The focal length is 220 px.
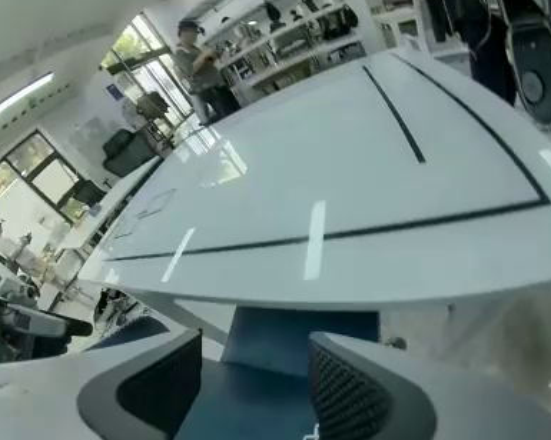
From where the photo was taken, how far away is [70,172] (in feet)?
10.913

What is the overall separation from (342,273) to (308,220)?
5.8 centimetres

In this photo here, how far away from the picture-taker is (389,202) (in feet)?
0.497

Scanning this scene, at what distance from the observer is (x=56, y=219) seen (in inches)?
116.72

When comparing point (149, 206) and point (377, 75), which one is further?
point (149, 206)

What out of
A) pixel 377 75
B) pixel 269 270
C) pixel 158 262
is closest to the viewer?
pixel 269 270

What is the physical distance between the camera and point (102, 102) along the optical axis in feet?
11.753

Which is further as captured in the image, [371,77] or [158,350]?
[371,77]

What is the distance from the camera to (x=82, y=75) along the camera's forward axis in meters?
2.880

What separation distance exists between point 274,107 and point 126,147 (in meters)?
1.975

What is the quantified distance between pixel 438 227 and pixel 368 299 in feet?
0.210

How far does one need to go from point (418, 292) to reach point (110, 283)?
39.5cm

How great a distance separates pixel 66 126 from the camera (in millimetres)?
3033

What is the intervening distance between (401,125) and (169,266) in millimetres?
302

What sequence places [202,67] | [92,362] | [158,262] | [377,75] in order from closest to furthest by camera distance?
[92,362] → [158,262] → [377,75] → [202,67]

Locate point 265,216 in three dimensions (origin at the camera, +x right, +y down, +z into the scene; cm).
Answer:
(-1.0, -0.4, 21.0)

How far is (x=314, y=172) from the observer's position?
0.726ft

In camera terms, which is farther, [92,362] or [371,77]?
[371,77]

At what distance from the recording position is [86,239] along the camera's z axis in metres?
0.826

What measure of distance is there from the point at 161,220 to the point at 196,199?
0.082 metres

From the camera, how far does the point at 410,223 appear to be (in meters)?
0.133

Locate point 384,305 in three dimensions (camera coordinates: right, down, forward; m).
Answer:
(0.063, 0.048, 0.112)

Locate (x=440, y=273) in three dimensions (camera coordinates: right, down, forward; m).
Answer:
(0.092, 0.029, 0.104)
